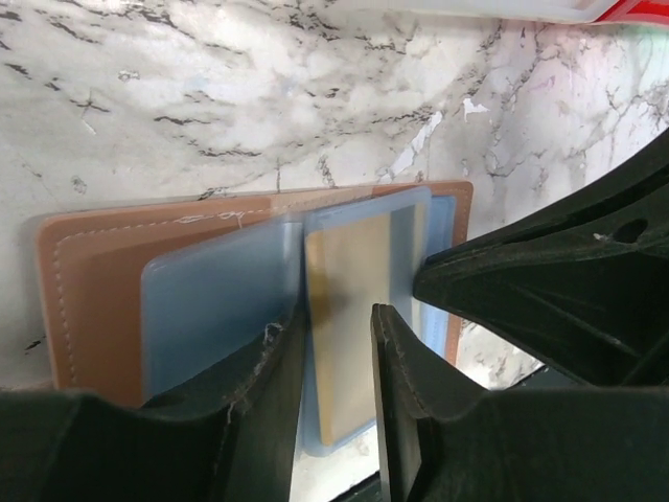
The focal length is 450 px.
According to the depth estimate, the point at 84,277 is 10.9cm from the camera.
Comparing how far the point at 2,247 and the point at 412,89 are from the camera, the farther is the point at 412,89.
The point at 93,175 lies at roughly 10.6cm from the camera.
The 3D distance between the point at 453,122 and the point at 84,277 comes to 14.1cm.
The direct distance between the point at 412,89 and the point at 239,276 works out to 9.0cm.
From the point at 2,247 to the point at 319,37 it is 9.5cm.
